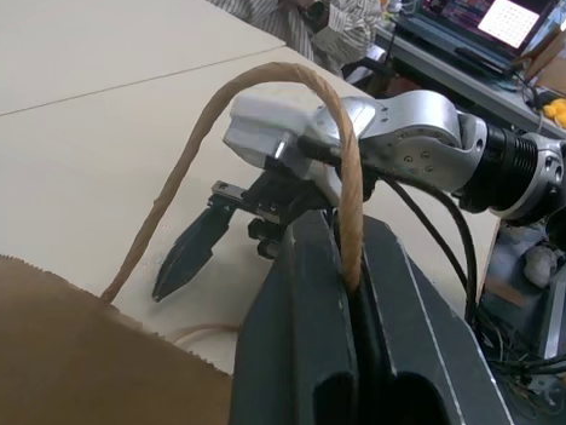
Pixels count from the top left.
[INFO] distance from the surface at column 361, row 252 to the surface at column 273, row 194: 21.2cm
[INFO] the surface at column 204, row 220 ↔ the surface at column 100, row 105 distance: 20.6cm
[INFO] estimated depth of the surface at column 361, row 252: 7.2cm
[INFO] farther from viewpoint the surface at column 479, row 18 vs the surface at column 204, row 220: the surface at column 479, row 18
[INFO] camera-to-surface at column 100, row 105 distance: 42.8cm
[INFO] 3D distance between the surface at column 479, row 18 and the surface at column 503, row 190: 87.3cm
